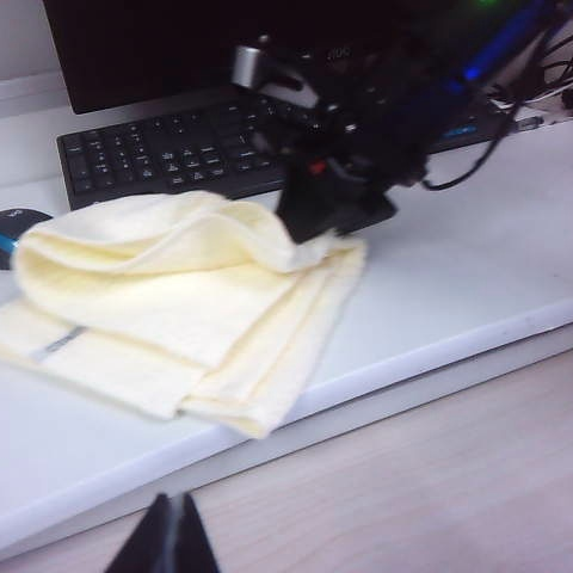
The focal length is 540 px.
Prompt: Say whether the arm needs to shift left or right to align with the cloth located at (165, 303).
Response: left

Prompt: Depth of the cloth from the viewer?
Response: 32.3 cm

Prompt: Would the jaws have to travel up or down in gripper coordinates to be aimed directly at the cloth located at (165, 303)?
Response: down

